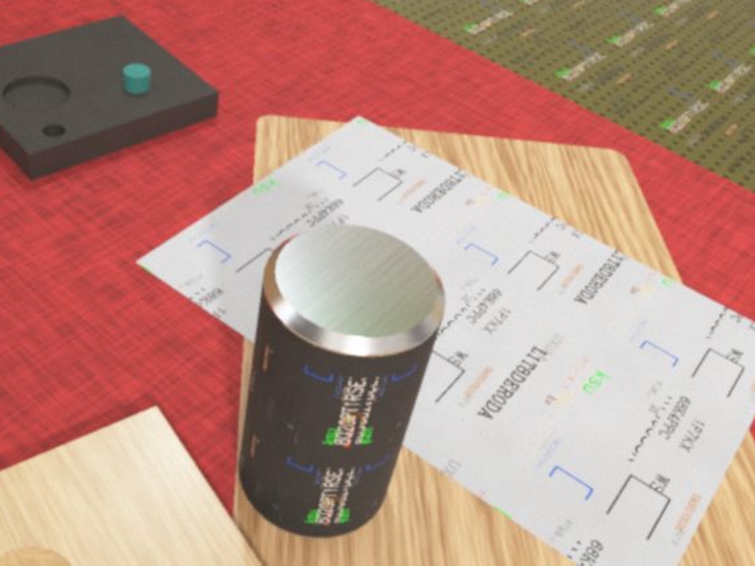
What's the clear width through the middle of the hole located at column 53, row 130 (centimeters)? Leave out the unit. 1.3
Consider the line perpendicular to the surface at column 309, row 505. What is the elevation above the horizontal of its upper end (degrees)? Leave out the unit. 0
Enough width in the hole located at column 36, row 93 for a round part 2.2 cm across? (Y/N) Y.
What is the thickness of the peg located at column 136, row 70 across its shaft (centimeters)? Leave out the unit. 1.7
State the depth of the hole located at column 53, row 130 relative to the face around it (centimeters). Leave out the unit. 0.6
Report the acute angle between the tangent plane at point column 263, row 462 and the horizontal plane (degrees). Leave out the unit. 90
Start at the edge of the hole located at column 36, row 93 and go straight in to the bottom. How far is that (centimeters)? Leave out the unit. 0.5
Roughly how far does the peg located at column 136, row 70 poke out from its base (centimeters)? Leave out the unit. 1.1
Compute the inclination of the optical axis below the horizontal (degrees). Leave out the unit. 42
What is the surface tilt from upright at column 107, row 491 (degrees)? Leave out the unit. 90
